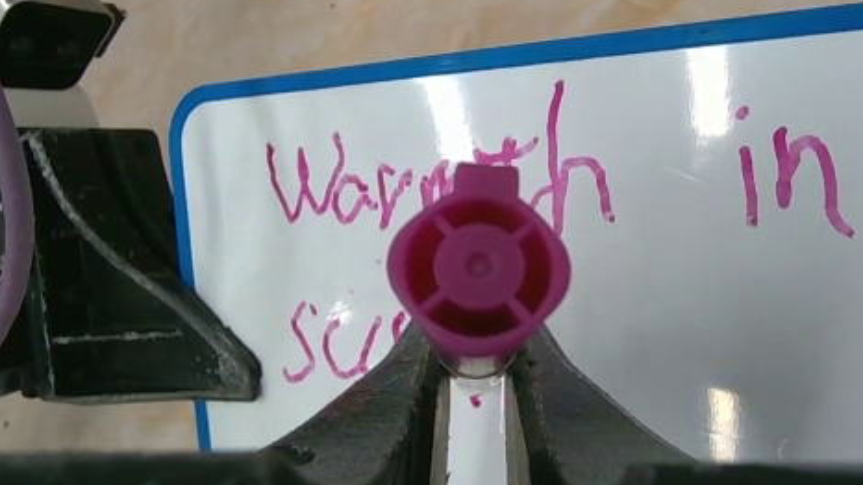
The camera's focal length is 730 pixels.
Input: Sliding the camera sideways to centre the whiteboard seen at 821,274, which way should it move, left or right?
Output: right
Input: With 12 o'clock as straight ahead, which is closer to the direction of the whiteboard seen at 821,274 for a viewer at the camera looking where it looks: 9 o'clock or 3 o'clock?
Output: 3 o'clock
